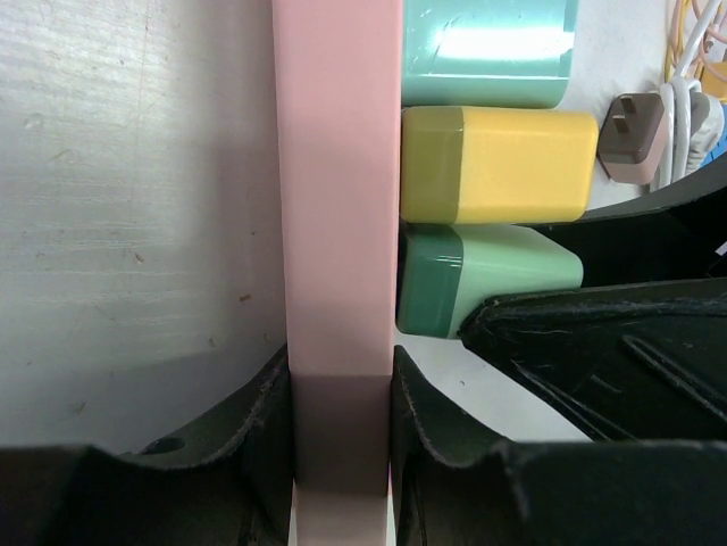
Prompt: Is the glossy yellow block adapter at (478,165)'s center x pixel coordinate greater than the long pale-pink plastic power strip at (336,46)'s?
Response: Yes.

Prompt: If a tool sweeps the teal plug at (473,51) rightward in the camera image, does the teal plug at (473,51) get closer to the long pale-pink plastic power strip at (336,46)?
Response: No.

Prompt: Scanning the photo from top to bottom, do you reach the teal plug at (473,51) before the glossy yellow block adapter at (478,165)?
Response: Yes.

